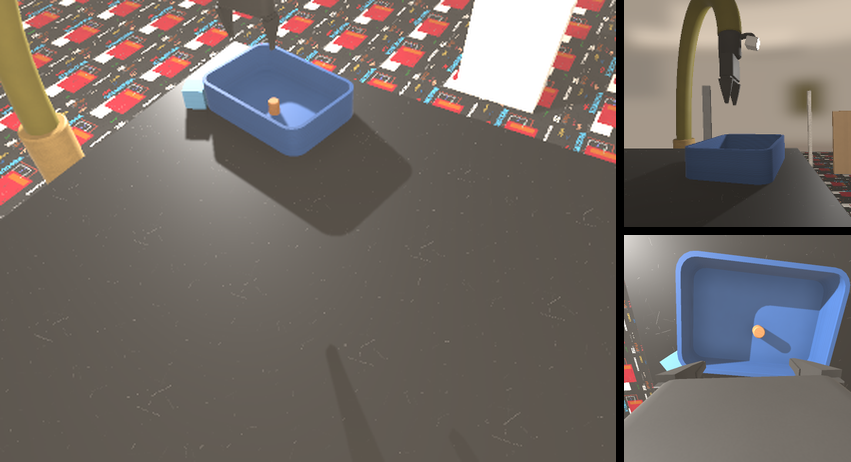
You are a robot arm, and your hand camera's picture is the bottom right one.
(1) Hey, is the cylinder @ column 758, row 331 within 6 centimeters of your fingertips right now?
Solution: no
